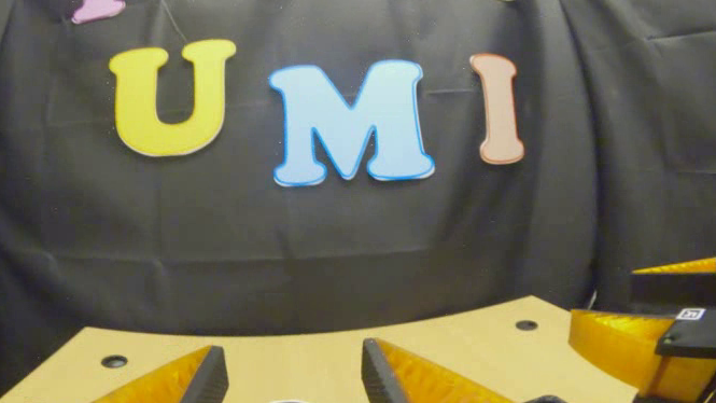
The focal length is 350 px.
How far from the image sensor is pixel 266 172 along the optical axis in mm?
506

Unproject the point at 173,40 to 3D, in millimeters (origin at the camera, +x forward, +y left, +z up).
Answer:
(454, 292, 308)

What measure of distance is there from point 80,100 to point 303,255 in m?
0.49

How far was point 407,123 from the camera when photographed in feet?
1.75

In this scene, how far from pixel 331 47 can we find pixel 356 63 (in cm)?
5.0

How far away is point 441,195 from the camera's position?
0.58 meters

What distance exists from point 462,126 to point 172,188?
494 millimetres

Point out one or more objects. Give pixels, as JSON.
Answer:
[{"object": "desktop", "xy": [336, 359]}]

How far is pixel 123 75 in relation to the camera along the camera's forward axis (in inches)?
16.92

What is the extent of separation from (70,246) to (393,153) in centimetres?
57.8

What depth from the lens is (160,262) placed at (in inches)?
18.70

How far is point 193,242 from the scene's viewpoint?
1.593 ft

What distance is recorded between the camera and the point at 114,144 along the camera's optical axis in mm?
445

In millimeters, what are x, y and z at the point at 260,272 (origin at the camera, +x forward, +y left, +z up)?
(516, 151, -128)

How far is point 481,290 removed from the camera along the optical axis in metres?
0.63
